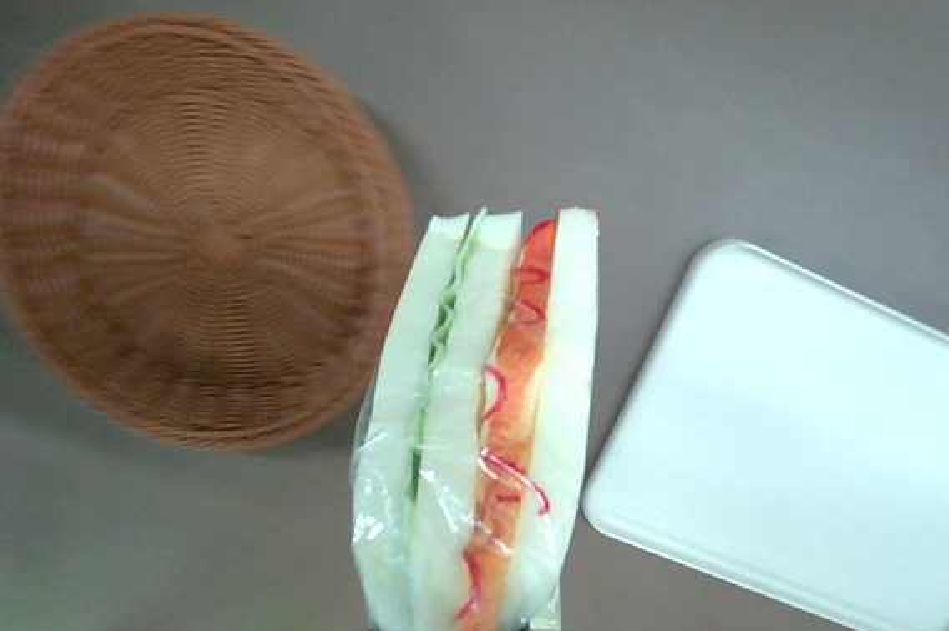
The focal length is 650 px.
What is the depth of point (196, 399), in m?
0.50
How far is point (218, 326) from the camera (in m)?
0.50
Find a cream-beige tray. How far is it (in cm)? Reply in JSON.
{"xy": [836, 436], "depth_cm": 54.8}
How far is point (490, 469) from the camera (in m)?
0.14
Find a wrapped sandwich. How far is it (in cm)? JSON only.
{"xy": [485, 469], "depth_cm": 13.5}
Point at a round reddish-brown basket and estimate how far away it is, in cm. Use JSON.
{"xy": [184, 219], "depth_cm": 47.5}
